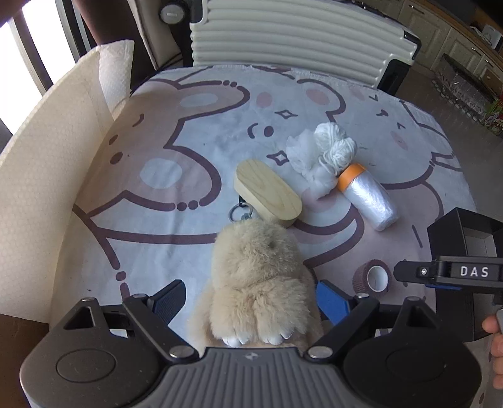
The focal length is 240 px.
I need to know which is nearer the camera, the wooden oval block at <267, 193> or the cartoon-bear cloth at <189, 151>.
Between the wooden oval block at <267, 193> and the cartoon-bear cloth at <189, 151>, the one closer to the camera is the wooden oval block.
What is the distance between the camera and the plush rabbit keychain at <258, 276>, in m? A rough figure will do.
The camera sees the plush rabbit keychain at <258, 276> at a depth of 0.17 m.
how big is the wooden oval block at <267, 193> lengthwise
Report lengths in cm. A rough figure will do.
In real life, the wooden oval block at <267, 193> is about 9 cm long.
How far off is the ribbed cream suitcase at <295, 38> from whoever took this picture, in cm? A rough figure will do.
From the lens, the ribbed cream suitcase at <295, 38> is about 34 cm away.
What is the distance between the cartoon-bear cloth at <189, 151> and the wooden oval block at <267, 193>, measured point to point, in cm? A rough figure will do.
Straight-line distance, the cartoon-bear cloth at <189, 151> to the wooden oval block at <267, 193>: 14 cm.
